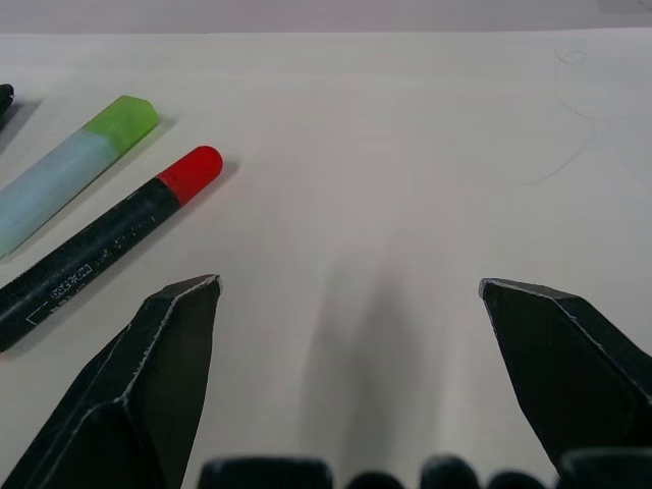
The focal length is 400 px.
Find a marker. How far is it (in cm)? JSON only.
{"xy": [103, 250], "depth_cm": 17.1}
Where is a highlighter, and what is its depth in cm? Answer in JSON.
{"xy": [71, 173], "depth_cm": 20.4}
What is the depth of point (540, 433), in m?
0.076
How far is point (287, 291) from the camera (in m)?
0.157
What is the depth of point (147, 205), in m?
0.181
